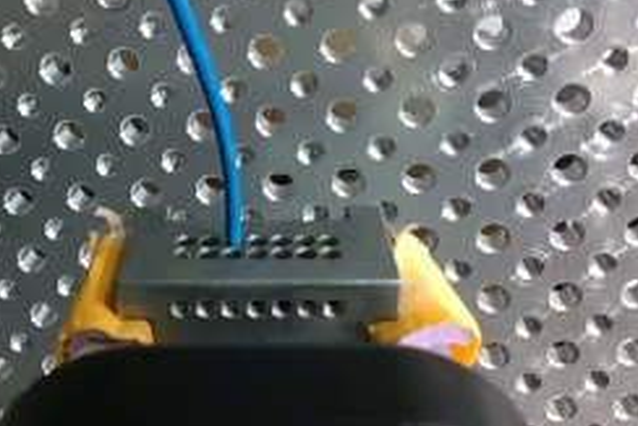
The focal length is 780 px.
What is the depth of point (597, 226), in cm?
22.4
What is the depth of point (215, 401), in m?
0.077
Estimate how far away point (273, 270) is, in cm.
11.6
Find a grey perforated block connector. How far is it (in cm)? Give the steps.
Pixel: (291, 288)
Opposite edges: (118, 279), (395, 273)
Size in the image = √((395 − 118)² + (279 − 273)²) = 277 px
Physical size ≈ 4.1 cm
Distance from the camera = focal length × physical size ÷ size in the image = 780 × 4.1 ÷ 277 = 11.5 cm
